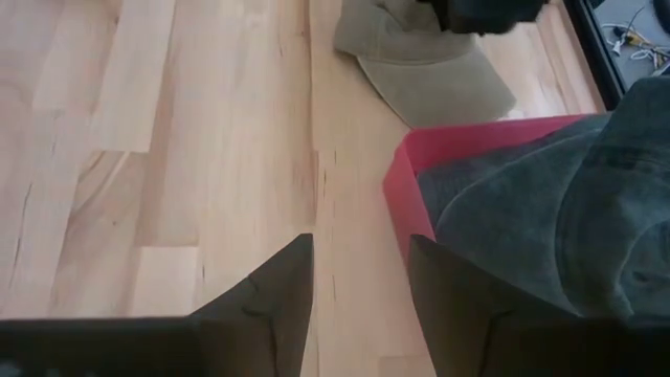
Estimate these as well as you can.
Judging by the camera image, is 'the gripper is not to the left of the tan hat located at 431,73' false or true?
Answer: False.
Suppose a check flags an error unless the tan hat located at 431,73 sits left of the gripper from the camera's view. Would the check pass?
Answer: No.
